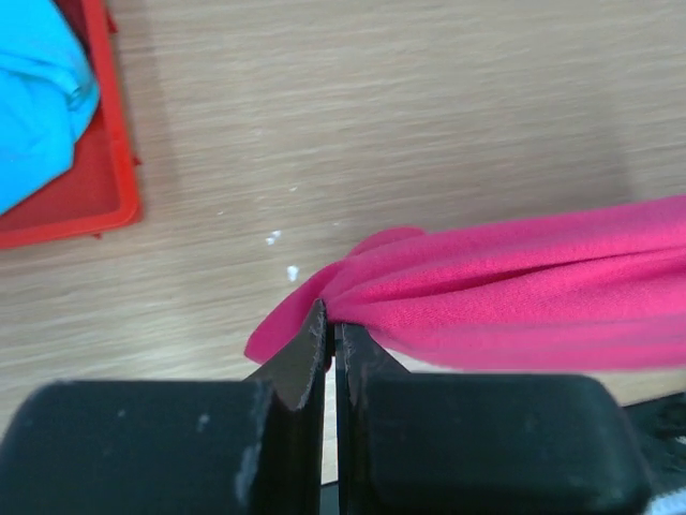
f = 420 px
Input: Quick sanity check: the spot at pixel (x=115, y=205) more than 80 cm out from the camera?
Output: No.
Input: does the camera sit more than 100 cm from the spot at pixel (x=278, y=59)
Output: No.
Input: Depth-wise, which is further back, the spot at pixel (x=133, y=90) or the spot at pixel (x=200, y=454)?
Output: Between the spot at pixel (x=133, y=90) and the spot at pixel (x=200, y=454), the greater distance from the camera belongs to the spot at pixel (x=133, y=90).
